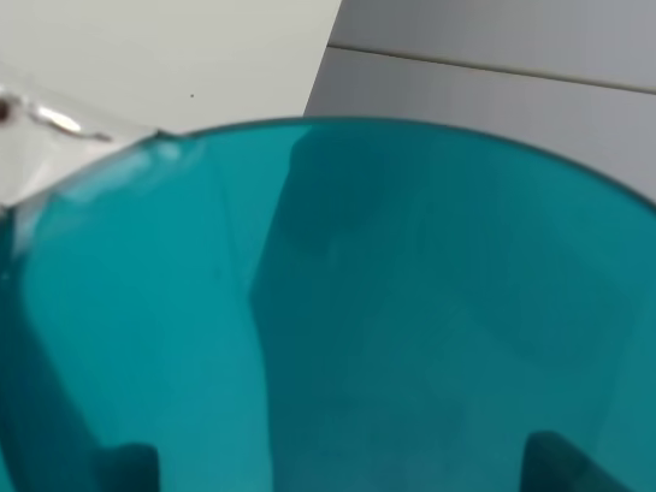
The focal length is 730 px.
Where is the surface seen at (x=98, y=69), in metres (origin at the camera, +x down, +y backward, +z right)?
(-0.065, -0.272, -0.085)

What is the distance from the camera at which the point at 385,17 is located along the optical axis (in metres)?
0.559

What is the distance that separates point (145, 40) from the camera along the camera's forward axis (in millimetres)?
290

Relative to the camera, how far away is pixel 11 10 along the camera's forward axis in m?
0.234

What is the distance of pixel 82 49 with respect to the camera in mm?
263

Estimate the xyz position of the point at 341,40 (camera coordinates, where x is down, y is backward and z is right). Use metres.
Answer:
(-0.161, -0.578, 0.010)

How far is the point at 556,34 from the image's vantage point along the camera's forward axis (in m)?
0.533

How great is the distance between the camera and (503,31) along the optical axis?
21.51 inches

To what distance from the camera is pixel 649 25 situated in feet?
1.658

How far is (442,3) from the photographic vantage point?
21.73 inches

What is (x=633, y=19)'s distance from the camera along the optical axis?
0.511 m
